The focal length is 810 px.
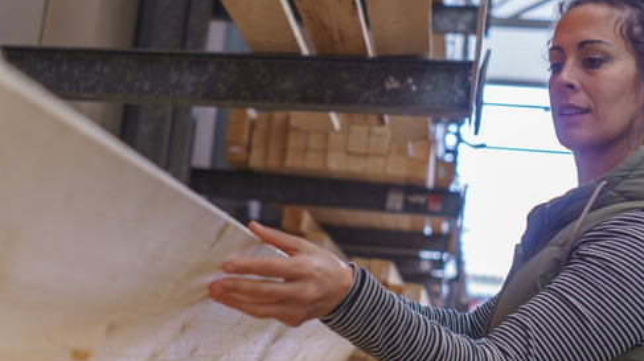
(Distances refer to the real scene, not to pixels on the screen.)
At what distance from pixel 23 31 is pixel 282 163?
149cm

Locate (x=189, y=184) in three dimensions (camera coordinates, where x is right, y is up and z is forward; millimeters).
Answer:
(-794, -24, 4886)

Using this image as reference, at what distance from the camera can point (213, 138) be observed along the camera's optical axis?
630 cm

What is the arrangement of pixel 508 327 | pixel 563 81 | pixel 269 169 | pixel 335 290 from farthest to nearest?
pixel 269 169 > pixel 563 81 > pixel 508 327 > pixel 335 290

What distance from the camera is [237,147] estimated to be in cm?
455

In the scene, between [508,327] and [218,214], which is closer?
[218,214]

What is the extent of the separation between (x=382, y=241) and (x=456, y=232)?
99cm

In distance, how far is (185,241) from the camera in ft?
3.07

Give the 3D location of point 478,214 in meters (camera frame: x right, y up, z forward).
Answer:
(2.75, -0.61, 14.33)

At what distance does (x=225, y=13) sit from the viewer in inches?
196

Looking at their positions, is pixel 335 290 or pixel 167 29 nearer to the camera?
pixel 335 290

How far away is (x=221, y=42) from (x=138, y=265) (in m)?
5.58

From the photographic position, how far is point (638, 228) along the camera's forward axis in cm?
143

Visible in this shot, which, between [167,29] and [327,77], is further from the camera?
[167,29]

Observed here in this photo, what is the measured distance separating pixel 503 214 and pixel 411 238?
338 inches

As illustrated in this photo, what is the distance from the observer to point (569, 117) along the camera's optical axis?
1.86 metres

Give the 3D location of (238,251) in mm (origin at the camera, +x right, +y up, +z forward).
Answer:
(-113, -97, 1100)

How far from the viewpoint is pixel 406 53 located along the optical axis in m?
2.80

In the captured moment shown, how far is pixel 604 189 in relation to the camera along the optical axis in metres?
1.61

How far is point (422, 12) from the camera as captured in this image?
2577 mm

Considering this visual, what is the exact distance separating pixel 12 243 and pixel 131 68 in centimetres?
220

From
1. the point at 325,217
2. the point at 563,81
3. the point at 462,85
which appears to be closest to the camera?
the point at 563,81

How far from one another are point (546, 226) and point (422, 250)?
182 inches
